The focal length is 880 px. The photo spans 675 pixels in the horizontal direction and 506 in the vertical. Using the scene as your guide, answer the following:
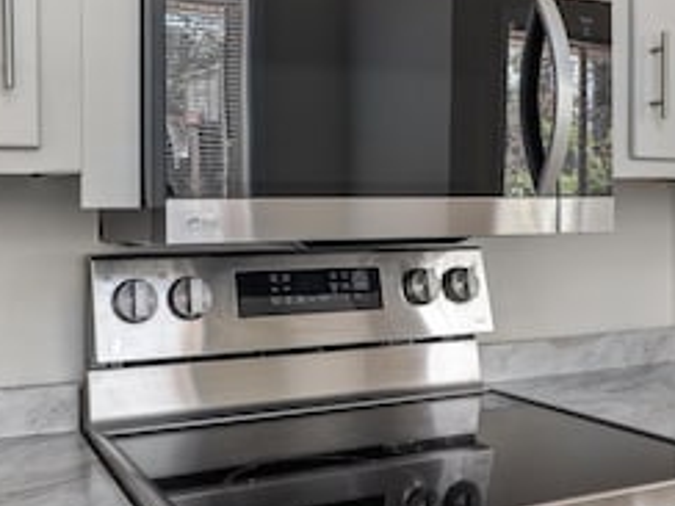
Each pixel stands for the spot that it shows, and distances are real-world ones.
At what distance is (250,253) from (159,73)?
1.56ft

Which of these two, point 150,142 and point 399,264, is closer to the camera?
point 150,142

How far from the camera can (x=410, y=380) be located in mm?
1668

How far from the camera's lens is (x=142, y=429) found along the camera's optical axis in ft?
4.69

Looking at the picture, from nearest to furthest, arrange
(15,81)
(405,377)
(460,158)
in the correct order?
(15,81), (460,158), (405,377)

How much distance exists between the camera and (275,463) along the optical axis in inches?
51.8

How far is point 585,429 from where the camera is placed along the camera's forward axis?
5.01 feet

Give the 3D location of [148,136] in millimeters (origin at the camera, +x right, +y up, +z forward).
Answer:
(-263, 161, 1187)

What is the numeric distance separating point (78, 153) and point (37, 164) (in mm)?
58

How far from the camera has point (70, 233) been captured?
4.88 feet

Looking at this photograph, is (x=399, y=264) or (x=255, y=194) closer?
(x=255, y=194)

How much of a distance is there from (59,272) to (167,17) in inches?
22.2

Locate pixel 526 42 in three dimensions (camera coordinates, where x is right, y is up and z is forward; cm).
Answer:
(29, 33, 137)

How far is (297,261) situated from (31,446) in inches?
21.3

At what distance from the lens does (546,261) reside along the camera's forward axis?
2.01 m

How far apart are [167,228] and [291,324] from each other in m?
0.47

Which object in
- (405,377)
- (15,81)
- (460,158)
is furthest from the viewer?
(405,377)

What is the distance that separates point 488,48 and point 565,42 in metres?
0.13

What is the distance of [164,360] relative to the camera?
1.45 meters

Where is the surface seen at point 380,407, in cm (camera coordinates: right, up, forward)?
(7, -28, 162)

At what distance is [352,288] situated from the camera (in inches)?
63.7

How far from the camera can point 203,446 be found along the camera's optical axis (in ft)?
4.50

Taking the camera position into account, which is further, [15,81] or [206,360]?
[206,360]
